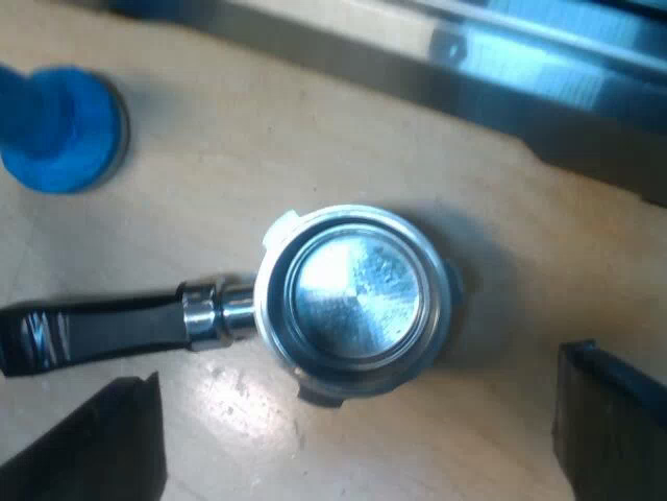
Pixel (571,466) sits 9.9 cm from the camera.
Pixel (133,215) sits 24.9 cm from the camera.
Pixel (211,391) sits 23.8 cm from the camera.
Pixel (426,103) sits 22.5 cm from the camera.
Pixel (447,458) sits 22.0 cm from the camera.
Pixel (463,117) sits 22.3 cm from the camera.
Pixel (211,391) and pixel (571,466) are 16.3 cm apart.
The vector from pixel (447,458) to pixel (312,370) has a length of 6.1 cm.
